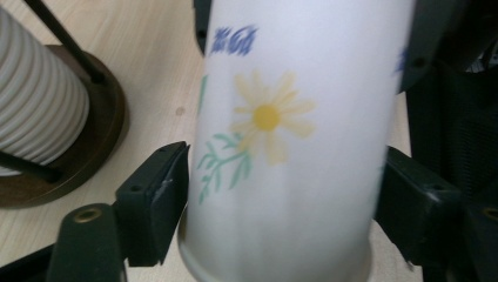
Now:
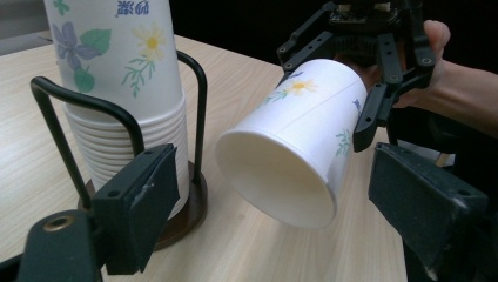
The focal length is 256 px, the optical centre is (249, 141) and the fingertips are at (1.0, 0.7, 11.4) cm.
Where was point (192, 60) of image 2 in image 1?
out of view
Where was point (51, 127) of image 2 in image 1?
out of view
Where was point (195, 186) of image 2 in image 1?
[99, 86]
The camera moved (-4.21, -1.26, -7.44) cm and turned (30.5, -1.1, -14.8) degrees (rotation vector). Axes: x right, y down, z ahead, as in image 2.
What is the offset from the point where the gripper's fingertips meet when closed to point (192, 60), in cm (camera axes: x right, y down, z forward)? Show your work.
Same point in image 1: out of view, so can't triangulate
Depth by eye ≈ 17.9 cm
Right of the camera = (x - centre x) · depth / focal length = (192 - 249) · 17.9 / 256 = -4.0 cm
Down from the camera = (y - centre y) · depth / focal length = (60 - 141) · 17.9 / 256 = -5.7 cm
From the fingertips = (right, down, depth) - fingertips = (-4.0, -5.7, 17.9) - (1.0, 0.7, 11.4) = (-5.0, -6.4, 6.5) cm
Between the fingers? no
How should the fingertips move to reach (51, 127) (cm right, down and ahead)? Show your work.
Same point in image 1: out of view, so can't triangulate
Depth by eye ≈ 15.7 cm
Right of the camera ≈ -12.3 cm
Down from the camera ≈ -0.9 cm
From the fingertips = (right, down, depth) - fingertips = (-12.3, -0.9, 15.7) - (1.0, 0.7, 11.4) = (-13.3, -1.6, 4.3) cm
Between the fingers? no
